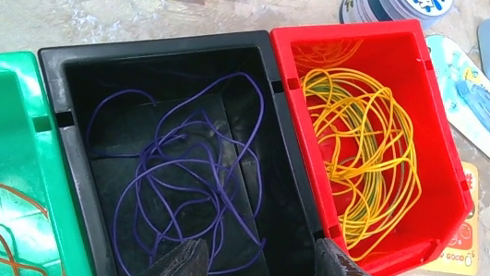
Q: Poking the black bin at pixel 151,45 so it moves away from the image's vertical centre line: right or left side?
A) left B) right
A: B) right
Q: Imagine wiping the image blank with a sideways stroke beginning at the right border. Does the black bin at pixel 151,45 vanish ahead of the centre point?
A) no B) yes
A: A) no
